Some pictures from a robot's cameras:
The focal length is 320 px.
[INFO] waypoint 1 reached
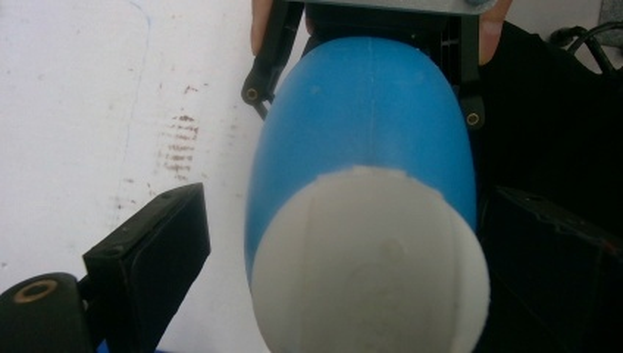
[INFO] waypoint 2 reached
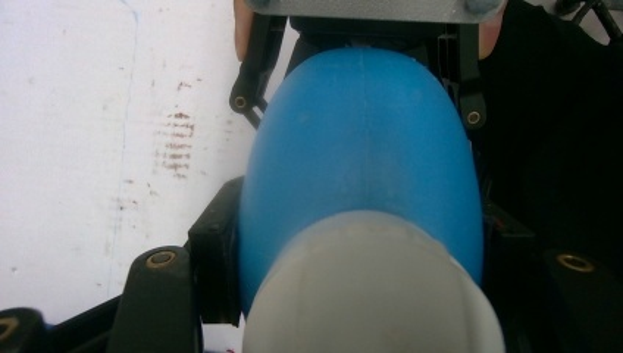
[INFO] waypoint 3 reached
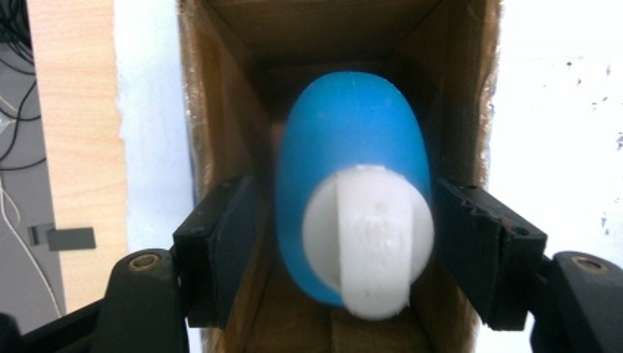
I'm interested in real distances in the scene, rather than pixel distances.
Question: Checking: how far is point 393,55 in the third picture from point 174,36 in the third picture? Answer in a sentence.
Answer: The actual distance between point 393,55 in the third picture and point 174,36 in the third picture is close to 18.4 centimeters.

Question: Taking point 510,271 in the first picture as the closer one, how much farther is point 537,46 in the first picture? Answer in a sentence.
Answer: The extra depth of point 537,46 in the first picture over point 510,271 in the first picture is 30.1 centimeters.

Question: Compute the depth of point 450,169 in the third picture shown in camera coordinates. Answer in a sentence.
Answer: Looking through the camera, point 450,169 in the third picture shown is about 12.3 centimeters away.

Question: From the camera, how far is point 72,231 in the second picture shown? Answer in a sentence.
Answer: The distance between the lens and point 72,231 in the second picture shown is 36.2 centimeters.

